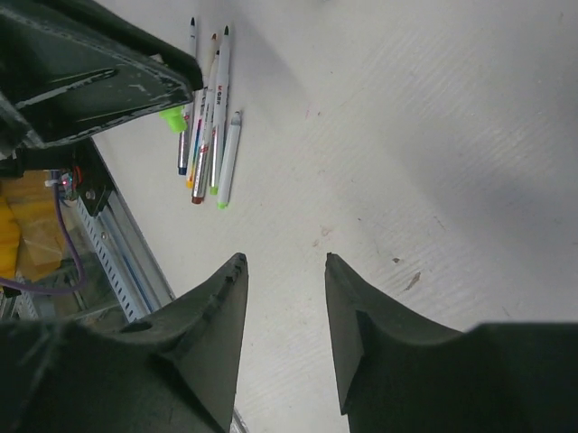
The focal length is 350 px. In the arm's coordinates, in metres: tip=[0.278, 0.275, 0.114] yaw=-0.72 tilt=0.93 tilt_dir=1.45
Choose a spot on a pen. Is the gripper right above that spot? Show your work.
Pen: at (233, 133)
Spot straight below the gripper: (378, 227)
Error right in the picture ≈ -0.124 m
Error up in the picture ≈ 0.064 m
Picture right, in the arm's axes = (cos(yaw), sin(yaw)) = (cos(-0.72), sin(-0.72)) = (0.752, -0.659)
Picture up, in the arm's axes = (-sin(yaw), cos(yaw)) = (0.659, 0.752)
Move = error right × picture right + error up × picture up = -0.124 × (0.752, -0.659) + 0.064 × (0.659, 0.752) = (-0.051, 0.130) m
Goal = tip + move = (0.278, 0.275) + (-0.051, 0.130) = (0.227, 0.405) m
Length of the move = √((-0.051)² + 0.130²) = 0.140 m
Lined up (within 0.02 m)? 0.140 ≥ 0.02, so no
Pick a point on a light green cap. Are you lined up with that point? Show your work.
Light green cap: at (173, 115)
Spot straight below the gripper: (378, 227)
Error right in the picture ≈ -0.082 m
Error up in the picture ≈ 0.066 m
Picture right, in the arm's axes = (cos(yaw), sin(yaw)) = (cos(-0.72), sin(-0.72)) = (0.752, -0.659)
Picture up, in the arm's axes = (-sin(yaw), cos(yaw)) = (0.659, 0.752)
Move = error right × picture right + error up × picture up = -0.082 × (0.752, -0.659) + 0.066 × (0.659, 0.752) = (-0.018, 0.104) m
Goal = tip + move = (0.278, 0.275) + (-0.018, 0.104) = (0.260, 0.379) m
Length of the move = √((-0.018)² + 0.104²) = 0.106 m
Lined up (within 0.02 m)? 0.106 ≥ 0.02, so no
